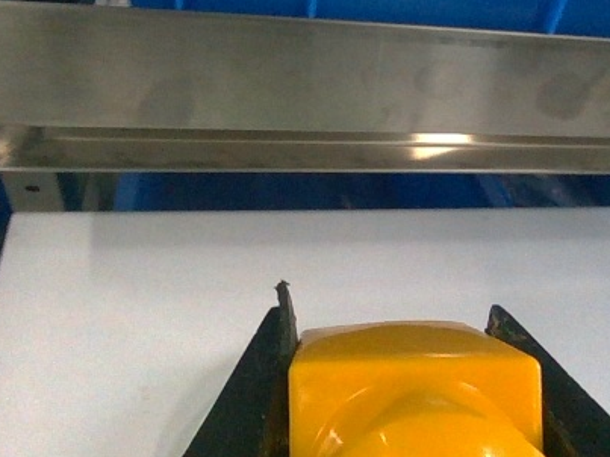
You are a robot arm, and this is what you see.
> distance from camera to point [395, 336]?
0.083 m
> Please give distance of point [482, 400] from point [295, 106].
0.275 m
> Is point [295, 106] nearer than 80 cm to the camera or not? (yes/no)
yes
